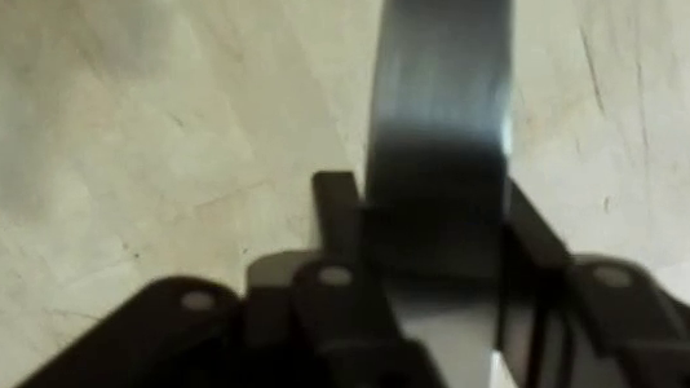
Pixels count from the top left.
Could you tell me how far apart the surface at (x=516, y=361) and the knife at (x=449, y=3) really are, in centimetres? Reply in plain English.
Roughly 5cm.

Along the viewing direction, how far away is the surface at (x=516, y=361), in centimetres? Reply in plain English.
15cm or so.

How far away does the knife at (x=449, y=3) sit from the point where this was shot, in centimetres? Reply in plain English.
Depth: 13cm.

